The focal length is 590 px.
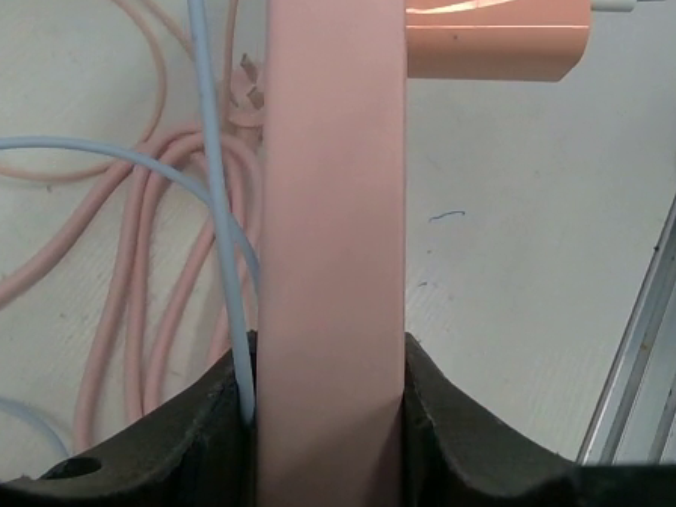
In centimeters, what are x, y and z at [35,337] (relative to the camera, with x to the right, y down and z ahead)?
(-13.3, 3.7, 26.5)

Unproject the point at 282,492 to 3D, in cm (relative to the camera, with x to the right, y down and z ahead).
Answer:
(-1.0, 4.2, 10.4)

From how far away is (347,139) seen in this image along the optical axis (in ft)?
0.35

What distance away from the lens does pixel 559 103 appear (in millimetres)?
384

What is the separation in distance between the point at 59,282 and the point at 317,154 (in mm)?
209

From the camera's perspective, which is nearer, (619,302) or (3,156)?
(3,156)

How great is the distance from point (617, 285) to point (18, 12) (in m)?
0.37

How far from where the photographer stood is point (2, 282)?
26.5cm

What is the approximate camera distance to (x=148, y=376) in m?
0.27

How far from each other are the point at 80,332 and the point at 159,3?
0.18 metres

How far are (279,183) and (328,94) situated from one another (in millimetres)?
19

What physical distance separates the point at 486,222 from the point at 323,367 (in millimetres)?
260

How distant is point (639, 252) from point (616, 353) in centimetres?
7.1

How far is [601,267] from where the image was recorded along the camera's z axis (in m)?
0.36

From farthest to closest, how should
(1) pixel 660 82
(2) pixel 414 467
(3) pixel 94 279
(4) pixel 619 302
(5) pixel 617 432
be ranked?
(1) pixel 660 82 → (4) pixel 619 302 → (5) pixel 617 432 → (3) pixel 94 279 → (2) pixel 414 467

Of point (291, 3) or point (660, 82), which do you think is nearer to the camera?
point (291, 3)

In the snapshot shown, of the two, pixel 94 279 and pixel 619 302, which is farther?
pixel 619 302

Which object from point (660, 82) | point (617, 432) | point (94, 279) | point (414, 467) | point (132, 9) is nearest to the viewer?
point (414, 467)

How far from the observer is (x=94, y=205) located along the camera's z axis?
28.4 cm

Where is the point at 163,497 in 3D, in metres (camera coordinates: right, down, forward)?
(-0.020, 0.028, 0.068)

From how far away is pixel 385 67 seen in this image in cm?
10.8

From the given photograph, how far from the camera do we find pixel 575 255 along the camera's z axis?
14.12 inches

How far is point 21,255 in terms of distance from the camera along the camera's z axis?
0.27 m
